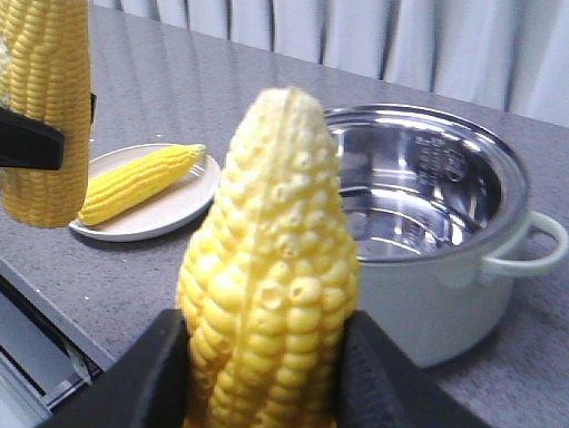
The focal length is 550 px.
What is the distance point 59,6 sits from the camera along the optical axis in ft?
0.837

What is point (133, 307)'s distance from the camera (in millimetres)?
550

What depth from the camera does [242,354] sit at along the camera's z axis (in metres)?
0.104

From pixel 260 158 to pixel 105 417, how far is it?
2.19 inches

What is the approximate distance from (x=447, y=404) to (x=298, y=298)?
31 millimetres

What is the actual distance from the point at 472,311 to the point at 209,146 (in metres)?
0.480

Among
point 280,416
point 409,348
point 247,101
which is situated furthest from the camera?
point 247,101

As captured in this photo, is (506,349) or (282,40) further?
(282,40)

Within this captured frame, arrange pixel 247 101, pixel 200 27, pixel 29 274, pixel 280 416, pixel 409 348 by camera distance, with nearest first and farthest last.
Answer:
pixel 280 416
pixel 409 348
pixel 29 274
pixel 247 101
pixel 200 27

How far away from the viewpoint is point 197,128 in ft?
2.823

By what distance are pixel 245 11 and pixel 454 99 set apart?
462 millimetres

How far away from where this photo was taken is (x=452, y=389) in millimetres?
433

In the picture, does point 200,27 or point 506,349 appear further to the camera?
point 200,27

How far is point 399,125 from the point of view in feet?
1.827

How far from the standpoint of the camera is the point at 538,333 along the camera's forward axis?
503 mm

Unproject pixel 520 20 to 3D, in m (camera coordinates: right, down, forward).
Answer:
(0.312, -0.257, 0.770)

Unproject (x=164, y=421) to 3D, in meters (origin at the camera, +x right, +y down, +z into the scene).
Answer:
(-0.020, 0.034, 0.094)

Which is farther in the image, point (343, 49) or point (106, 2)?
point (106, 2)

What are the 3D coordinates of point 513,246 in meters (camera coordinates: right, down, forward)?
(0.161, 0.023, 0.407)

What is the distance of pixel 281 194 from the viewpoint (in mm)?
110

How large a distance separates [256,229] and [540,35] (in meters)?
0.775

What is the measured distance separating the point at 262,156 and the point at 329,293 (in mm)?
30

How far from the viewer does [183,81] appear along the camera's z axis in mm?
1020
